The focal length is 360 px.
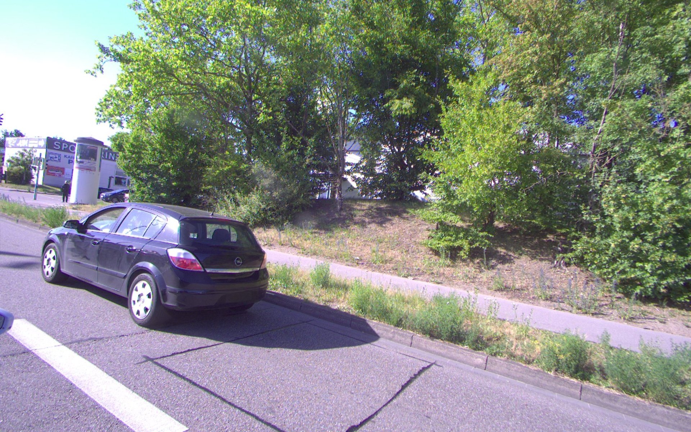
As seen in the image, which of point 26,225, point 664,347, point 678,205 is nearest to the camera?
point 664,347

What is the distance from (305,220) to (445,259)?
653 centimetres

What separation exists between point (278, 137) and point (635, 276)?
48.0 ft

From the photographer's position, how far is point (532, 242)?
10991 millimetres

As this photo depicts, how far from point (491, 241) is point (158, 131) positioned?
15826 mm

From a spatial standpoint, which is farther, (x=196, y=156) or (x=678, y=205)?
(x=196, y=156)

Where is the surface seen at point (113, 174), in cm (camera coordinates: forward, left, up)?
(5314, 3497, 739)

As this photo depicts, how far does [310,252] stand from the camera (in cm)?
1149

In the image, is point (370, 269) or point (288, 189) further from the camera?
point (288, 189)

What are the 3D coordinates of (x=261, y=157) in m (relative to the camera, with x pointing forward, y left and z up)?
(15.58, 3.76, 2.88)

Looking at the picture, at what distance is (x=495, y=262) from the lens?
33.4ft

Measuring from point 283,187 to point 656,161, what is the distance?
481 inches

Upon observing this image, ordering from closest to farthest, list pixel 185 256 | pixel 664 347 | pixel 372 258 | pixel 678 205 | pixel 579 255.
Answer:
1. pixel 185 256
2. pixel 664 347
3. pixel 678 205
4. pixel 579 255
5. pixel 372 258

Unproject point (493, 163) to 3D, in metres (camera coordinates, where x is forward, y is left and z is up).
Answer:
(9.19, -3.79, 1.54)

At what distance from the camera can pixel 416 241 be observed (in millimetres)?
11768

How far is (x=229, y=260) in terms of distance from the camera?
14.6 feet

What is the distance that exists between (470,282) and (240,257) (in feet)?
21.2

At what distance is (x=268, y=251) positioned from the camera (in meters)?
5.13

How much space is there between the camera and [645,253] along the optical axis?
7610mm

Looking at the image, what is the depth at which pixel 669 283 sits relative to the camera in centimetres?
729

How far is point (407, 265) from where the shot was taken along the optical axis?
10.1 meters

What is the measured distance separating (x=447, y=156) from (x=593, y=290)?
5437mm

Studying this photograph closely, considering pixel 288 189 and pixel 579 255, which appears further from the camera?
pixel 288 189
